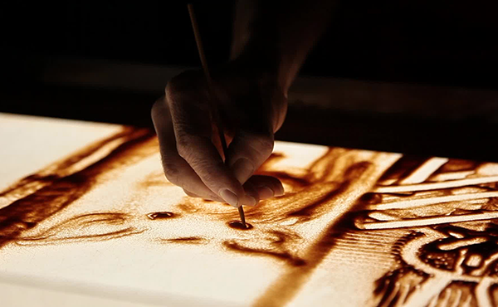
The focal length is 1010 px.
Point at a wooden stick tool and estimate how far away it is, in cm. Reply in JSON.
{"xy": [212, 93], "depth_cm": 70.4}
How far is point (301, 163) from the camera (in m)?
0.82
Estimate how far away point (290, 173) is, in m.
0.80
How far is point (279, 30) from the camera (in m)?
0.82
